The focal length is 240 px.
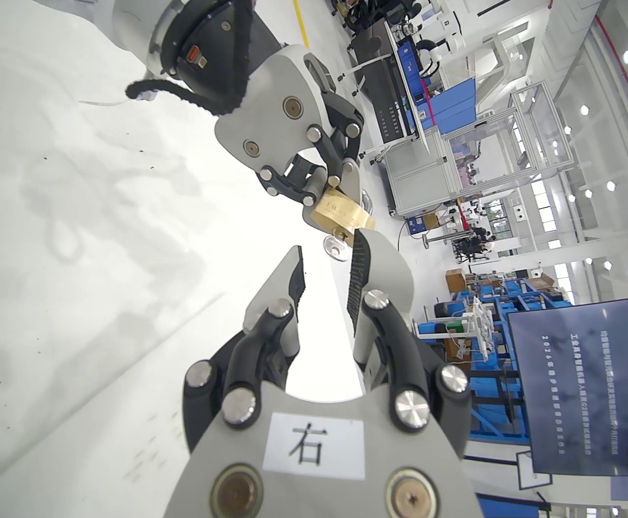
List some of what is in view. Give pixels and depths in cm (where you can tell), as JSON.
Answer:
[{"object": "brass lock", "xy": [340, 210], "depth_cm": 16.1}, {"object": "key", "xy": [336, 246]}]

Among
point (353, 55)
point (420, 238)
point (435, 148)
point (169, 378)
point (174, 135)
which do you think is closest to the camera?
point (169, 378)

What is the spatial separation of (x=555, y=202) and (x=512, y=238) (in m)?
1.261

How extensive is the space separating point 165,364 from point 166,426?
6.8cm

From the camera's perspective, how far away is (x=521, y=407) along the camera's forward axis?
6.347 feet

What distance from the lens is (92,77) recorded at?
25.3 cm

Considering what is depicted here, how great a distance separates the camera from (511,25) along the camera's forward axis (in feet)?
14.559

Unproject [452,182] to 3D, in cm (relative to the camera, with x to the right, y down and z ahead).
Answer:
(165.4, -80.0, 288.0)

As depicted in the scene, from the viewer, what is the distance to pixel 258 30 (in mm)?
118

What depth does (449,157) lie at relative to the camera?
2877mm

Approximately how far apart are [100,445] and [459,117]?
8065 millimetres

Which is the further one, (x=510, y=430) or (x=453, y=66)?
(x=453, y=66)

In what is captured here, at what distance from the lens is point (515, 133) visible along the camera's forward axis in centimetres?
268.0

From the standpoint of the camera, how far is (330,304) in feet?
1.731

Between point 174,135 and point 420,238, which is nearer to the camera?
point 174,135

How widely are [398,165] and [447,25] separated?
215.1 cm

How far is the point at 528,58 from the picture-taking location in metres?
4.959

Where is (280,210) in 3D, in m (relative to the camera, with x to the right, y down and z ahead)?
(-0.077, -0.072, 0.466)
